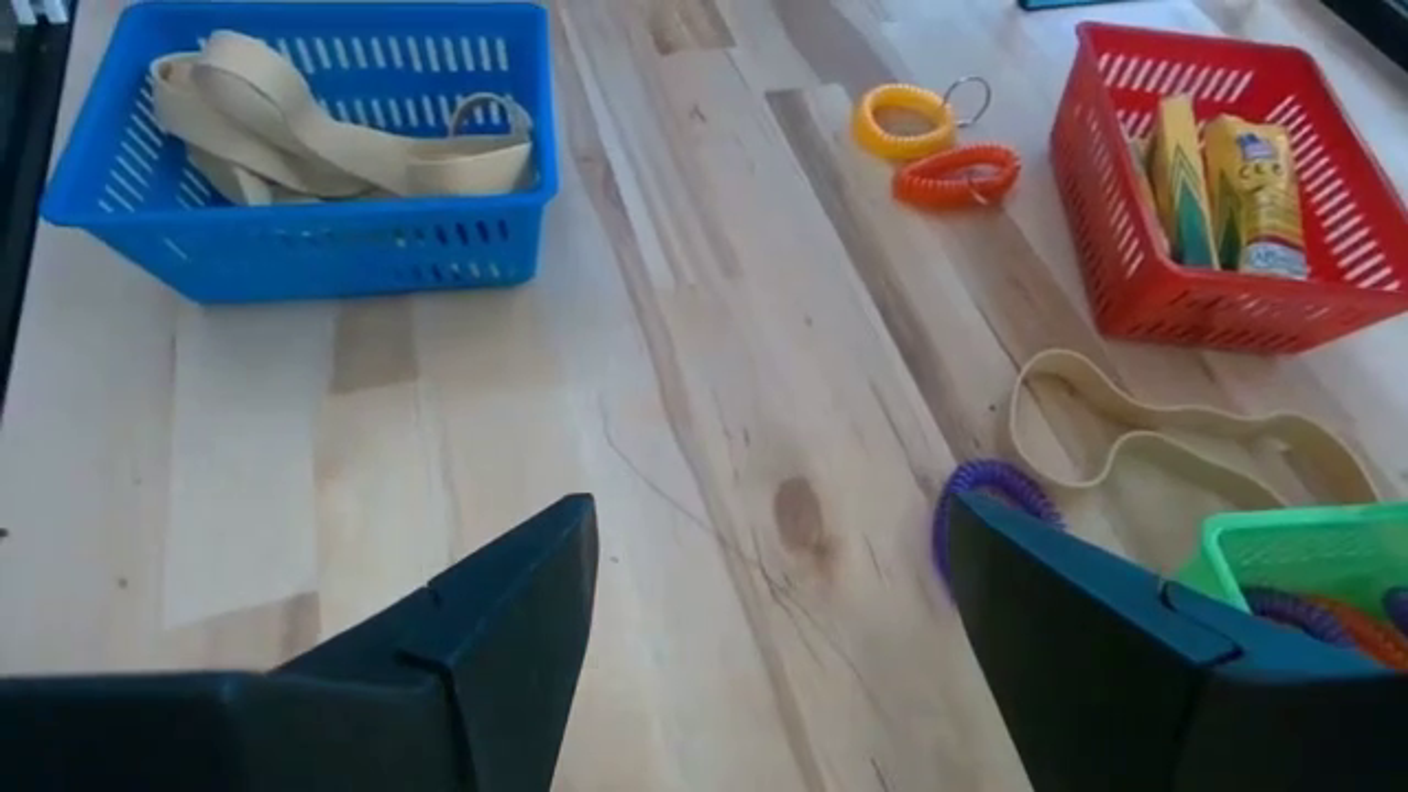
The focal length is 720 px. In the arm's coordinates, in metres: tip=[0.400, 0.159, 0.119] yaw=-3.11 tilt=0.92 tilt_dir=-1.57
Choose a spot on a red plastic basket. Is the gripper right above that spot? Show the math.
Red plastic basket: pixel (1233, 188)
Spot straight below the gripper: (739, 678)
Gap right in the image ≈ 0.210 m
Gap up in the image ≈ 0.189 m
Image right, in the arm's axes = (cos(yaw), sin(yaw)) = (cos(-3.11), sin(-3.11)) = (-1.000, -0.032)
Image up, in the arm's axes = (-sin(yaw), cos(yaw)) = (0.032, -1.000)
Move = gap right · image right + gap up · image up = 0.210 · (-1.000, -0.032) + 0.189 · (0.032, -1.000) = (-0.204, -0.196) m
New position = tip + move = (0.400, 0.159) + (-0.204, -0.196) = (0.196, -0.037) m
Length of the move = √((-0.204)² + (-0.196)²) = 0.283 m
Lined up (within 0.02 m)? 0.283 ≥ 0.02, so no
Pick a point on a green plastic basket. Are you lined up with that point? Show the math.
Green plastic basket: pixel (1299, 568)
Spot straight below the gripper: (739, 678)
Gap right in the image ≈ 0.181 m
Gap up in the image ≈ 0.030 m
Image right, in the arm's axes = (cos(yaw), sin(yaw)) = (cos(-3.11), sin(-3.11)) = (-1.000, -0.032)
Image up, in the arm's axes = (-sin(yaw), cos(yaw)) = (0.032, -1.000)
Move = gap right · image right + gap up · image up = 0.181 · (-1.000, -0.032) + 0.030 · (0.032, -1.000) = (-0.180, -0.036) m
New position = tip + move = (0.400, 0.159) + (-0.180, -0.036) = (0.220, 0.123) m
Length of the move = √((-0.180)² + (-0.036)²) = 0.184 m
Lined up (within 0.02 m)? 0.184 ≥ 0.02, so no
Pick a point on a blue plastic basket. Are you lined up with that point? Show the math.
Blue plastic basket: pixel (353, 254)
Spot straight below the gripper: (739, 678)
Gap right in the image ≈ -0.135 m
Gap up in the image ≈ 0.130 m
Image right, in the arm's axes = (cos(yaw), sin(yaw)) = (cos(-3.11), sin(-3.11)) = (-1.000, -0.032)
Image up, in the arm's axes = (-sin(yaw), cos(yaw)) = (0.032, -1.000)
Move = gap right · image right + gap up · image up = -0.135 · (-1.000, -0.032) + 0.130 · (0.032, -1.000) = (0.139, -0.126) m
New position = tip + move = (0.400, 0.159) + (0.139, -0.126) = (0.539, 0.033) m
Length of the move = √(0.139² + (-0.126)²) = 0.188 m
Lined up (within 0.02 m)? 0.188 ≥ 0.02, so no
